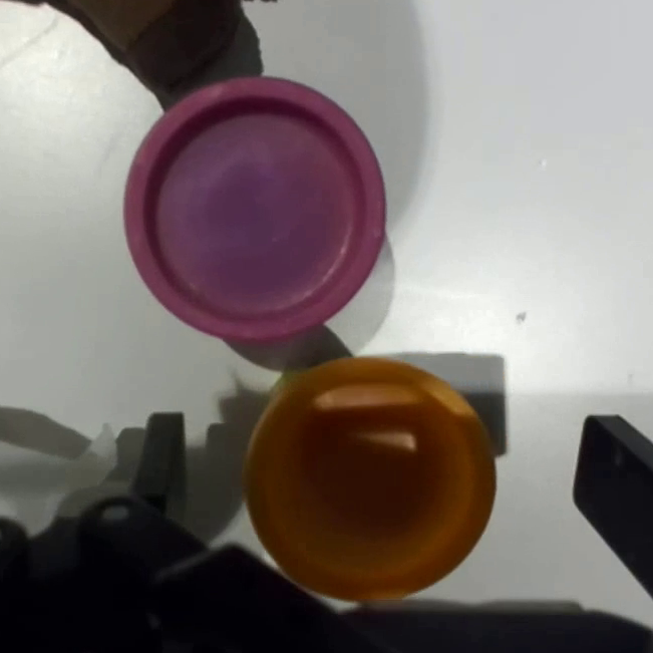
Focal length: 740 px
Query: Depth of the yellow-orange tub @ <371, 545> from the viewer?
1: 10 centimetres
2: 15 centimetres
Result: 2
Query: Tell me if the pink-lidded tub @ <257, 209> would slide into a 8 centimetres opening without touching the sides.
1: No
2: Yes
Result: 2
